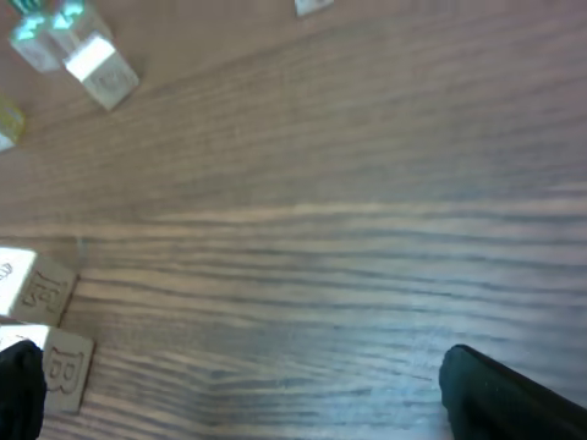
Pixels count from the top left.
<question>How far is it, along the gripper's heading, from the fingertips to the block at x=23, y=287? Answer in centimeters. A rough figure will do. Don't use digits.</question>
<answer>eight centimetres</answer>
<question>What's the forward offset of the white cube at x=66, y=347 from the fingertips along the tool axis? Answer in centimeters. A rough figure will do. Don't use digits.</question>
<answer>six centimetres</answer>
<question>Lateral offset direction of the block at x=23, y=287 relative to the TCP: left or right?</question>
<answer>left</answer>
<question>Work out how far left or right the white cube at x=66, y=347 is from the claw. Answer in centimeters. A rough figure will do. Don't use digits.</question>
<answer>eight centimetres to the left</answer>
